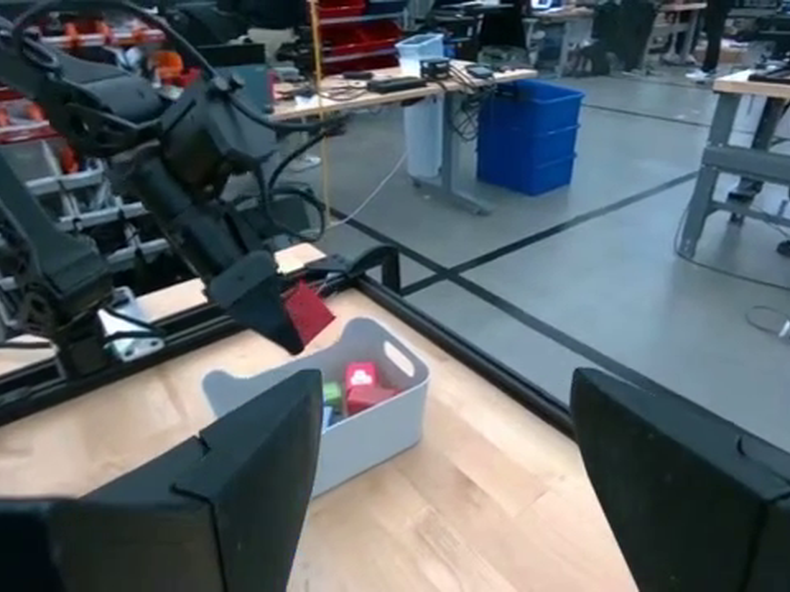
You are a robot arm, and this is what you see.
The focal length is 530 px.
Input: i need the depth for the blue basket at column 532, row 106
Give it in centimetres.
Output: Roughly 312.2 centimetres.
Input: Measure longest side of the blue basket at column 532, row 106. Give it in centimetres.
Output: That's around 55.3 centimetres.
